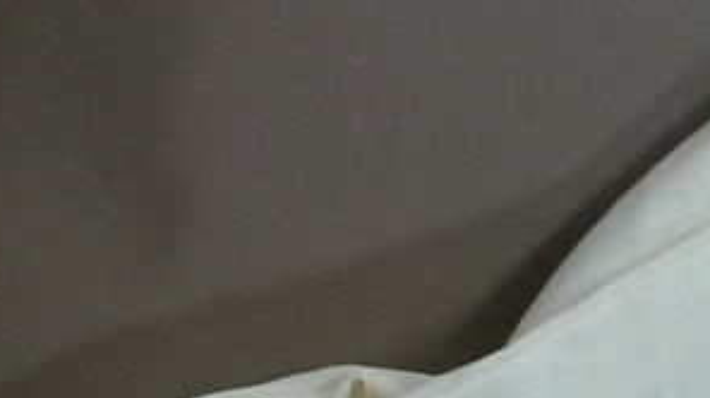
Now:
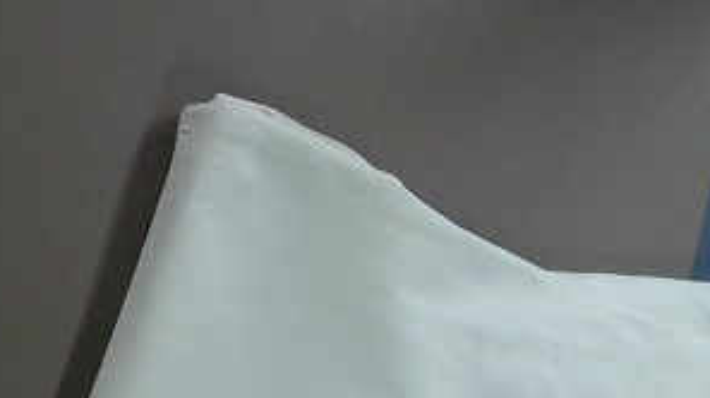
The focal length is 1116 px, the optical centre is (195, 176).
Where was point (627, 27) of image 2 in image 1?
out of view
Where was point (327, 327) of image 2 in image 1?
out of view
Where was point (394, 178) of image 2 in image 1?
out of view
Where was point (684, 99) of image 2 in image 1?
out of view
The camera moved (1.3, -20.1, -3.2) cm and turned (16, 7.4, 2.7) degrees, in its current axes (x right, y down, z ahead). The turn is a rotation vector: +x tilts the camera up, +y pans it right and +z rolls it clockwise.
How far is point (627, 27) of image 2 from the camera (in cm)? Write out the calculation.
Same point in image 1: out of view, so can't triangulate
Depth by eye: about 41.1 cm
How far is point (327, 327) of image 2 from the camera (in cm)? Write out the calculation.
Same point in image 1: out of view, so can't triangulate
Depth by eye: about 33.7 cm
